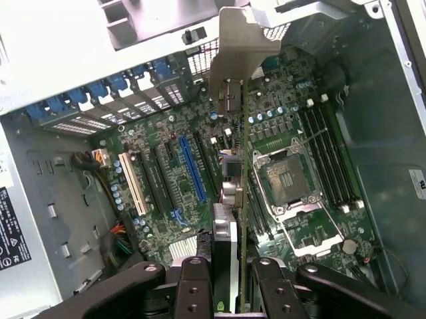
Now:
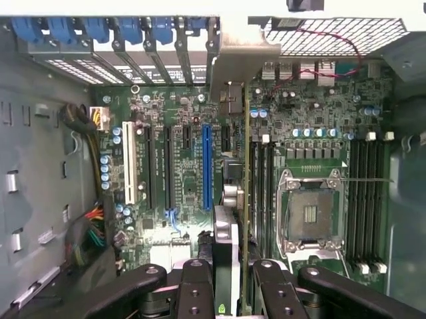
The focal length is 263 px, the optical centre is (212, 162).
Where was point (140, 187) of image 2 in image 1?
[147, 199]
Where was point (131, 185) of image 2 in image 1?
[139, 200]
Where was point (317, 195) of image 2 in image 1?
[286, 162]
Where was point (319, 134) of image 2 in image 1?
[270, 114]
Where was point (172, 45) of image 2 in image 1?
[129, 89]
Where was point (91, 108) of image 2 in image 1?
[93, 152]
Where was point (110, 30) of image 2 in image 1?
[87, 93]
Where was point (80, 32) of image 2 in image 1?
[68, 101]
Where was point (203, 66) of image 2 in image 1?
[160, 96]
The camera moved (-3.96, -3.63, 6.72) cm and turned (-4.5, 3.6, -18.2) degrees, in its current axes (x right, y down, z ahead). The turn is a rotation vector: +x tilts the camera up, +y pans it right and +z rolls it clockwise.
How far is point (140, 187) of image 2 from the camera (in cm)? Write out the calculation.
In image 1: (147, 199)
Lens distortion: small
With the camera's turn undone = (147, 199) rotated by (4.5, -3.6, 18.2) degrees = (125, 154)
Disparity in y = 154 - 187 = -33 px
Pixels from centre = 154 - 162 = -8 px
Depth = (focal length × move down - pixels from centre × move ahead) / disparity = (263 × (-3.63) - (-8) × 6.72) / (-33) = (-954.69 - (-53.76)) / (-33) = -900.93 / (-33) = 27.3 cm
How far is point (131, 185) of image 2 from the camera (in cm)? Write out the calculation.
In image 1: (139, 200)
Lens distortion: small
With the camera's turn undone = (139, 200) rotated by (4.5, -3.6, 18.2) degrees = (116, 152)
Disparity in y = 152 - 185 = -33 px
Pixels from centre = 152 - 162 = -10 px
Depth = (focal length × move down - pixels from centre × move ahead) / disparity = (263 × (-3.63) - (-10) × 6.72) / (-33) = (-954.69 - (-67.2)) / (-33) = -887.49 / (-33) = 26.9 cm
